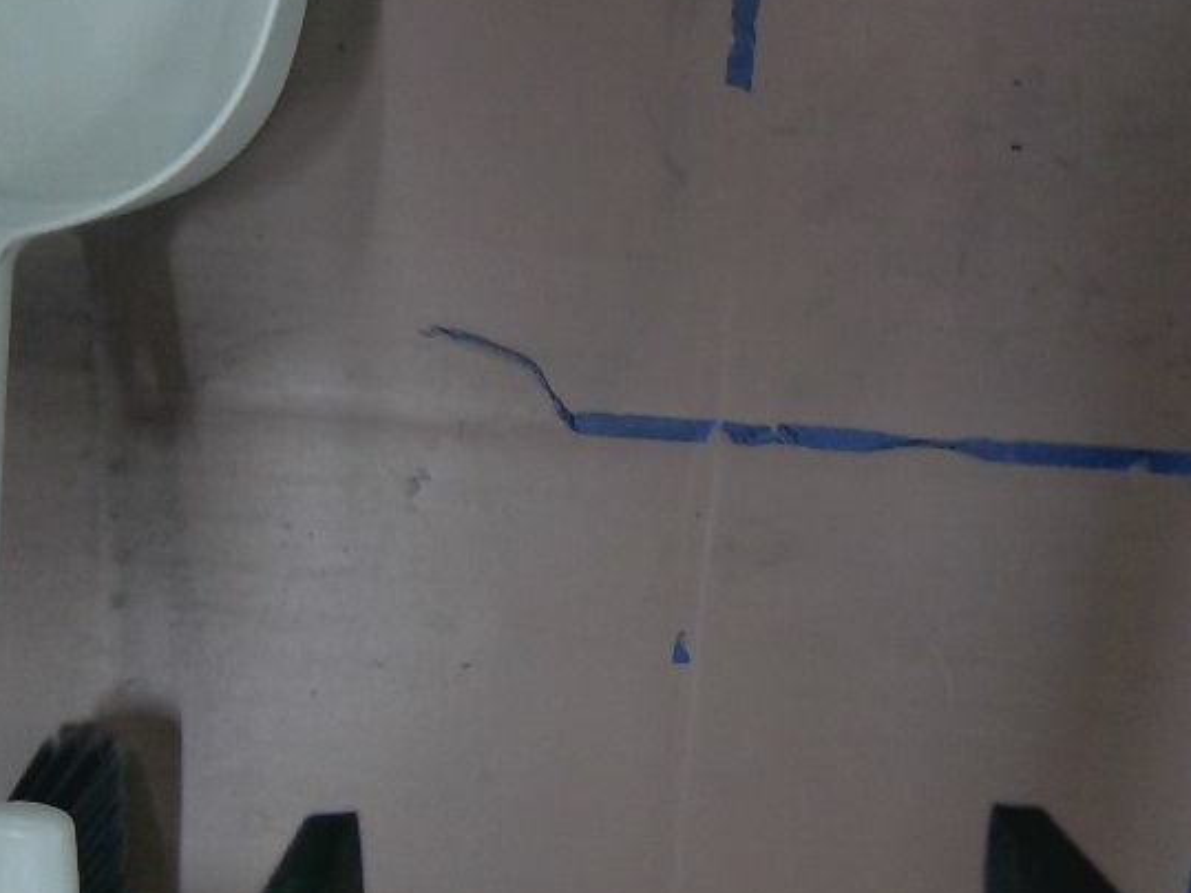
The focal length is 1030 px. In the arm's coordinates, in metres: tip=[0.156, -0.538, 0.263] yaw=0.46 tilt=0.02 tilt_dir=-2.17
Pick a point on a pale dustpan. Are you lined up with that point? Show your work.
Pale dustpan: pixel (71, 76)
Where the gripper would land: (636, 524)
Offset right in the image ≈ -0.216 m
Offset up in the image ≈ 0.183 m
Image right, in the arm's axes = (cos(yaw), sin(yaw)) = (cos(0.46), sin(0.46)) = (0.896, 0.444)
Image up, in the arm's axes = (-sin(yaw), cos(yaw)) = (-0.444, 0.896)
Move = offset right × image right + offset up × image up = -0.216 × (0.896, 0.444) + 0.183 × (-0.444, 0.896) = (-0.275, 0.068) m
Target = tip + move = (0.156, -0.538) + (-0.275, 0.068) = (-0.119, -0.470) m
Length of the move = √((-0.275)² + 0.068²) = 0.283 m
Lined up (within 0.02 m)? 0.283 ≥ 0.02, so no
